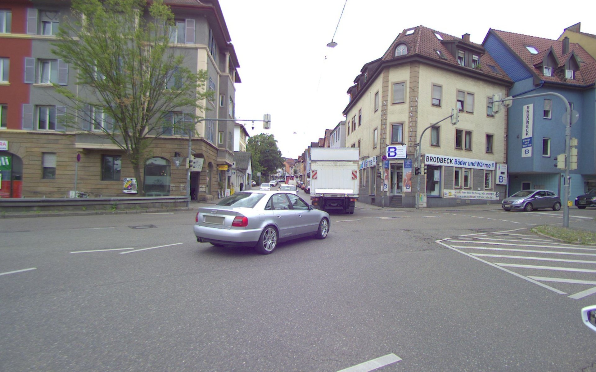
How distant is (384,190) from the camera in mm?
25308

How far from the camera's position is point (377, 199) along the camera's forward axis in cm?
2546

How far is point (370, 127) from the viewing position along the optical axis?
28586mm

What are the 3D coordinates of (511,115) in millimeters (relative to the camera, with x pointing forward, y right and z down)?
(28046, 19332, -6424)

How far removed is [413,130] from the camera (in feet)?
79.8

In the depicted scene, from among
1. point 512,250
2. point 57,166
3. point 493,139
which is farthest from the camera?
point 493,139

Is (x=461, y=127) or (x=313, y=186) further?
(x=461, y=127)

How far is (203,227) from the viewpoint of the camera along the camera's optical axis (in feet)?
19.6

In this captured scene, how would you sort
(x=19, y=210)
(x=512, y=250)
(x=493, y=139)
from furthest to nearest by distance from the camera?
(x=493, y=139), (x=19, y=210), (x=512, y=250)

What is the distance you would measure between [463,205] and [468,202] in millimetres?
2545

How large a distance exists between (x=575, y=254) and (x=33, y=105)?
30443mm

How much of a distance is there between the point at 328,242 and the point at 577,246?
662 centimetres

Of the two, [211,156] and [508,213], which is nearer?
[508,213]

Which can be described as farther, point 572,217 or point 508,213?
point 508,213

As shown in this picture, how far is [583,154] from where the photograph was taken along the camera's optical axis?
2761 cm

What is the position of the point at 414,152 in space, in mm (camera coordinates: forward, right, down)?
(22903, 8578, -2574)

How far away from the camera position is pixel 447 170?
2597 cm

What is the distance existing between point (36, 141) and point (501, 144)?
38348 millimetres

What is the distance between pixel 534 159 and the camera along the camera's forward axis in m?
27.0

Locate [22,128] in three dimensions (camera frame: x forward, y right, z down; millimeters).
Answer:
(21646, -19641, -4046)

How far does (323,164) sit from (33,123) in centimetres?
2152

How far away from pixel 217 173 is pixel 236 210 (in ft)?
82.2

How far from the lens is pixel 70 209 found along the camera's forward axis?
1325cm
